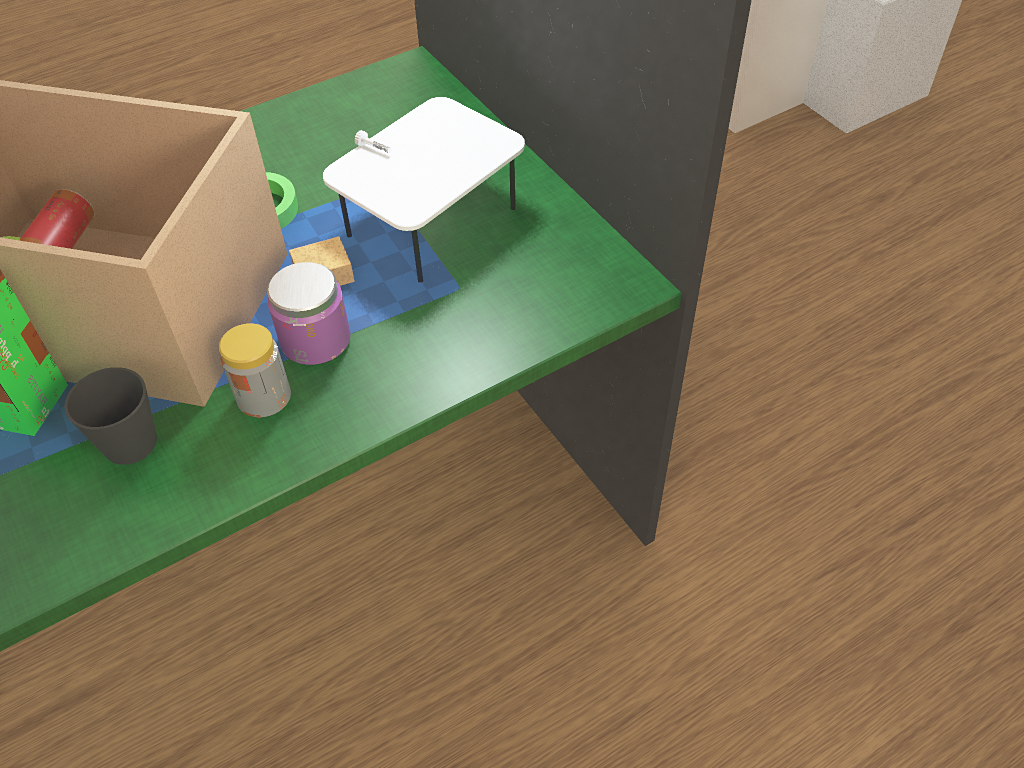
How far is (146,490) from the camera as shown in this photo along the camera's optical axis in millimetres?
1065

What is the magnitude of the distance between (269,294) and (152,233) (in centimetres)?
29.9

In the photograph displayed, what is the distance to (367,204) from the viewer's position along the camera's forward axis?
1.190m

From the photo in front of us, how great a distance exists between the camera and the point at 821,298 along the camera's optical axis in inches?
81.59

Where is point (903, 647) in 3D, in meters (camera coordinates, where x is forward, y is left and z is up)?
(1.581, -0.628, -0.423)

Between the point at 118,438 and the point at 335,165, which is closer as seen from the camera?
the point at 118,438

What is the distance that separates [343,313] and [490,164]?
10.63 inches

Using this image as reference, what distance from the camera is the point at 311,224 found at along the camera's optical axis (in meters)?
1.331

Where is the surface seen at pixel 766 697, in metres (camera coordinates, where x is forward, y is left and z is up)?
(1.534, -0.396, -0.488)

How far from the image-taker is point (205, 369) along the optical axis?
112.3 centimetres

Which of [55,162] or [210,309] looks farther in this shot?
[55,162]

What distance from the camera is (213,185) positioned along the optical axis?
3.510ft

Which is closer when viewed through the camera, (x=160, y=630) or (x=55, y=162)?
(x=55, y=162)

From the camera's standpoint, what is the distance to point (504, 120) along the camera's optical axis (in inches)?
57.41

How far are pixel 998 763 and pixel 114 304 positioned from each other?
4.524 ft

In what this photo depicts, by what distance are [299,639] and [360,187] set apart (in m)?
0.788

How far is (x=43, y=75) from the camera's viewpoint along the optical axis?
265.5 cm
